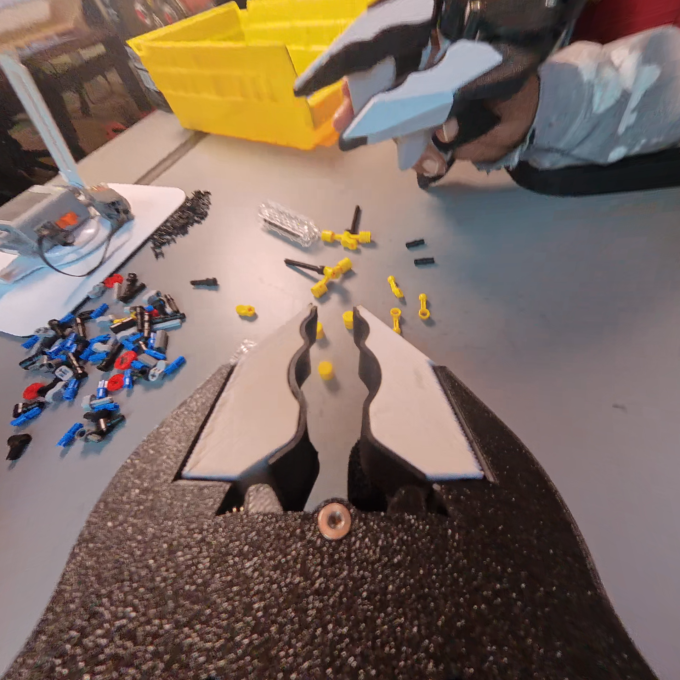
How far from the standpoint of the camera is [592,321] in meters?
0.192

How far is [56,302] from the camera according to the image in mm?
259

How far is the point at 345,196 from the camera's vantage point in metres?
0.308

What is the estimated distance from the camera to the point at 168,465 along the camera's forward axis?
0.065 meters

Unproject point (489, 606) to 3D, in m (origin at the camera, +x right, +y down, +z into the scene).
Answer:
(0.022, 0.040, 0.042)

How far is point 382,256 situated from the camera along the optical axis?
251 mm

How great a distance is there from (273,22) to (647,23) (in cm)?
78.4

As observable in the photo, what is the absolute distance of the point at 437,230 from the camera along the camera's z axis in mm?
261

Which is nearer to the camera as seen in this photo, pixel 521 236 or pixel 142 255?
pixel 521 236

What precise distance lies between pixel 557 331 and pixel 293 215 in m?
0.233

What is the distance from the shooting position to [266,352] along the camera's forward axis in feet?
0.334

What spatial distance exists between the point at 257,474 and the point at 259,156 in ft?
1.426

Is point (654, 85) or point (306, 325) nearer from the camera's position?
point (306, 325)

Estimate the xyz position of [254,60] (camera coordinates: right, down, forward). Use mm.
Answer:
(-92, -301, 307)

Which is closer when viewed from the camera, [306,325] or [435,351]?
[306,325]

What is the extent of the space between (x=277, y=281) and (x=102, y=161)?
1.388 ft

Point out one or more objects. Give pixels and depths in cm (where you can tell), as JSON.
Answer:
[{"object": "yellow bush", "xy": [325, 369], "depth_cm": 18.4}, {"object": "clear block", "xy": [289, 224]}, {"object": "grey table", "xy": [515, 331], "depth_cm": 19.5}]

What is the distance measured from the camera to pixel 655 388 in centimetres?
16.4
